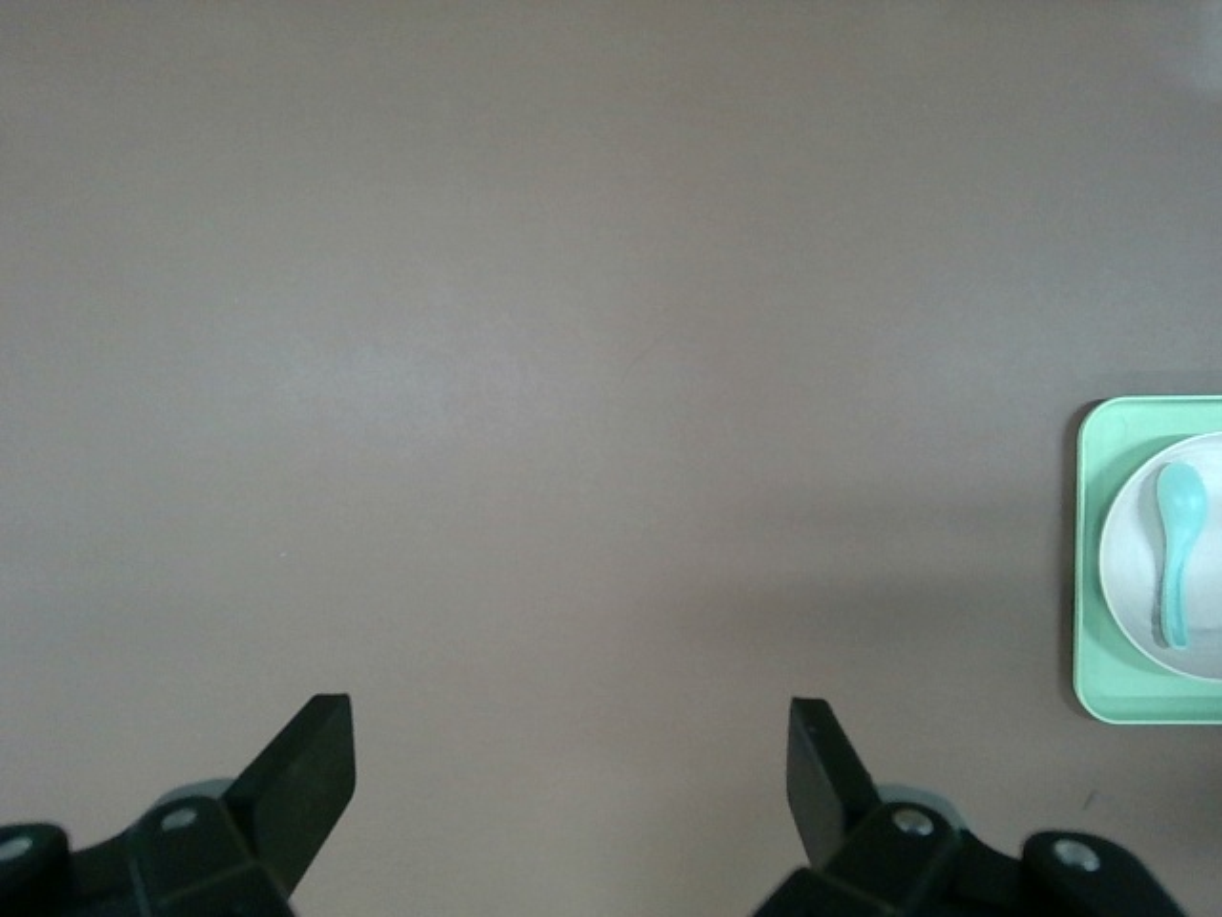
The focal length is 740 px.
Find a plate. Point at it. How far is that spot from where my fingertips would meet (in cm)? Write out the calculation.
Where the fingertips would meet: at (570, 746), depth ≈ 16.4 cm
Plate: at (1131, 543), depth ≈ 59.2 cm
Forward = object depth - fingertip depth = 59.2 - 16.4 = 42.8 cm
Right of the fingertips ≈ 42.5 cm
Down from the fingertips ≈ 0.0 cm
Distance = sqrt(forward^2 + right^2 + down^2) = sqrt(42.8^2 + 42.5^2 + 0.0^2) = 60.3 cm
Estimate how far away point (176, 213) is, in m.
0.604
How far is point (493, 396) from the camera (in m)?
0.604
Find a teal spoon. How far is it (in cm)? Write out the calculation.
Pixel: (1180, 488)
Edges: (1182, 463), (1182, 648)
Span in the image = 648 - 463 = 185 px
Actual span ≈ 15.0 cm
Distance = focal length * actual span / span in the image = 740 * 15.0 / 185 = 60.0 cm
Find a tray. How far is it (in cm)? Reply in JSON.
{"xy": [1121, 686], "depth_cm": 59.9}
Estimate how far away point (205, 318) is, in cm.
60.8
